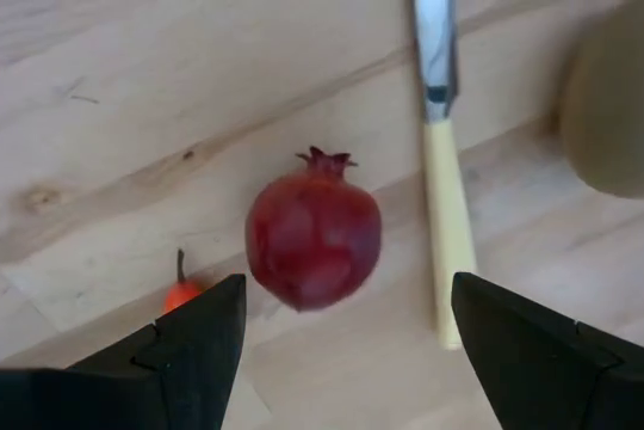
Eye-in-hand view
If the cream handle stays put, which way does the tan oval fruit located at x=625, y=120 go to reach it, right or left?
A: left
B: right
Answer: A: left
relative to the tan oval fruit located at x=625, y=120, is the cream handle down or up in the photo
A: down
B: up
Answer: A: down
